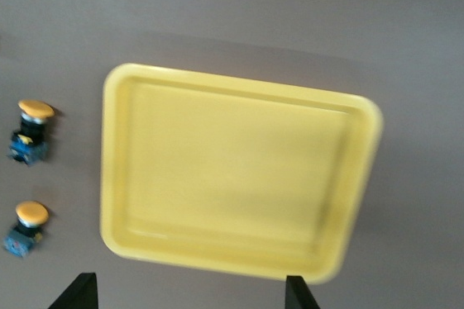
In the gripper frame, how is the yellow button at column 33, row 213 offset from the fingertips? It's 9.8 in left, 1.7 in down and 11.4 in forward.
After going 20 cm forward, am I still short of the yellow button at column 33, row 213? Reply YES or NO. YES
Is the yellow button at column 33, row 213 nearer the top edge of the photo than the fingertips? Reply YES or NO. YES.
